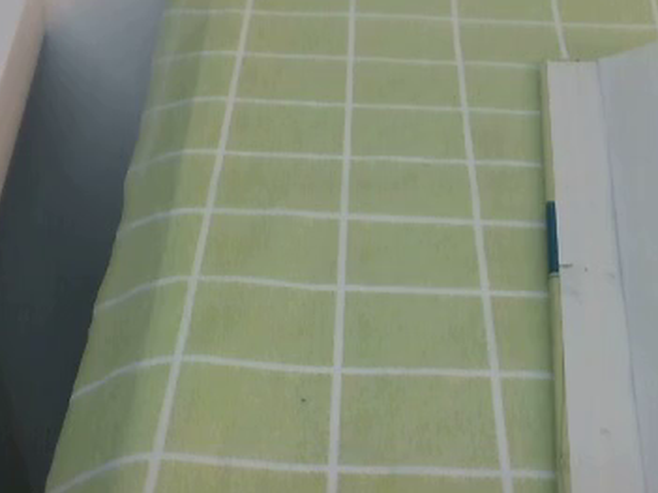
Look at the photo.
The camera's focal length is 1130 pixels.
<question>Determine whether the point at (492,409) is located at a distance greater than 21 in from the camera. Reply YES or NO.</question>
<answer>NO</answer>
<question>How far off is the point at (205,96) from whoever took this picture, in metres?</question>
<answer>It's 0.48 m away.</answer>
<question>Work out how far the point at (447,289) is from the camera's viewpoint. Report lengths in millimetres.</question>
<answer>Roughly 391 mm from the viewpoint.</answer>
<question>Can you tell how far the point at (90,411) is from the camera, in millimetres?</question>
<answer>It's about 353 mm away.</answer>
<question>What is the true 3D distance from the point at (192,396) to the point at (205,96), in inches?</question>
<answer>The distance is about 7 in.</answer>
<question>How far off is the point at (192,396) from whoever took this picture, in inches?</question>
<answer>The point at (192,396) sits about 14 in away.</answer>
